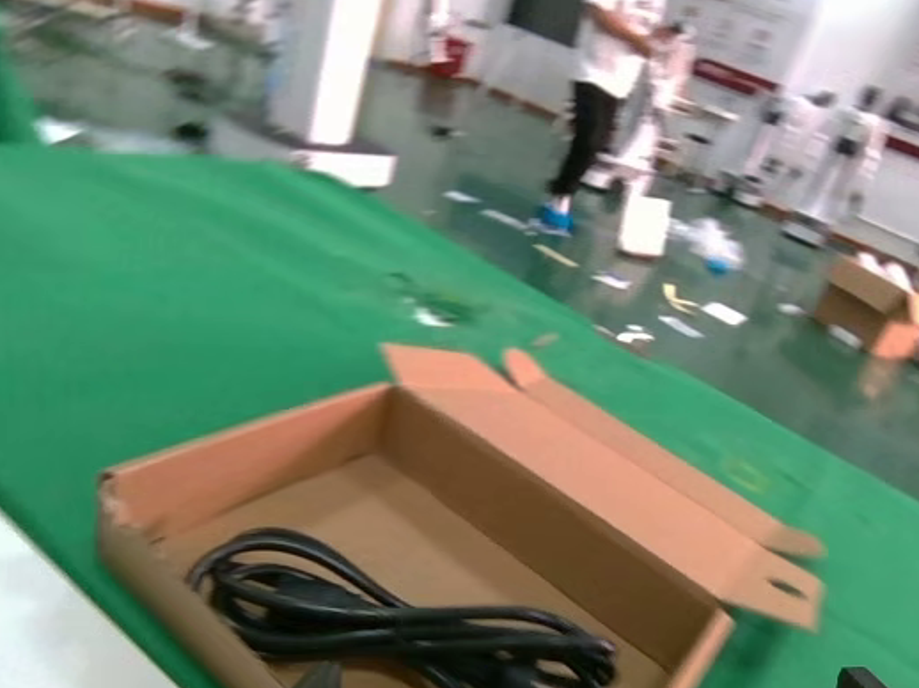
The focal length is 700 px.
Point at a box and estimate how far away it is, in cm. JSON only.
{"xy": [889, 318], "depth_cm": 392.0}
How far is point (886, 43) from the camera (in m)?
6.017
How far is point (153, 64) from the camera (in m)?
4.511
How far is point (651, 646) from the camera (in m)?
0.379
